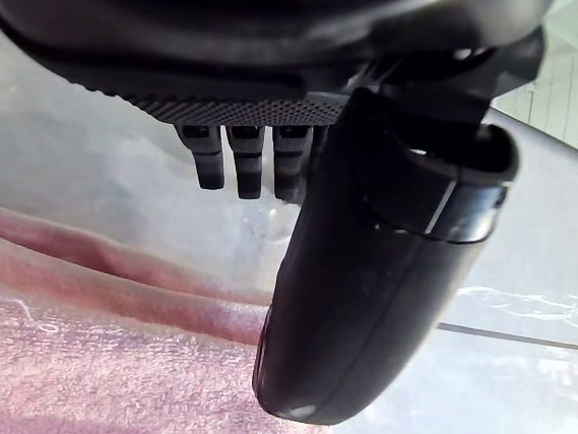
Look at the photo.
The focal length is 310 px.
spatial distance the spot at x=331, y=408 to the spot at x=37, y=313 (cm) = 14.6
spatial distance the spot at x=487, y=381 to the spot at x=165, y=103 (cm) = 39.0
line length the spot at x=245, y=193 to the spot at x=134, y=172 (cm) = 7.7
depth margin the spot at x=245, y=193 over the spot at x=37, y=313 (cm) = 6.3
distant one of the spot at x=487, y=381, the spot at x=134, y=172 = spot at x=487, y=381
farther from camera (the spot at x=331, y=408 vs the spot at x=82, y=344) = spot at x=82, y=344
viewer distance to the spot at x=165, y=103 (cm) = 6.4
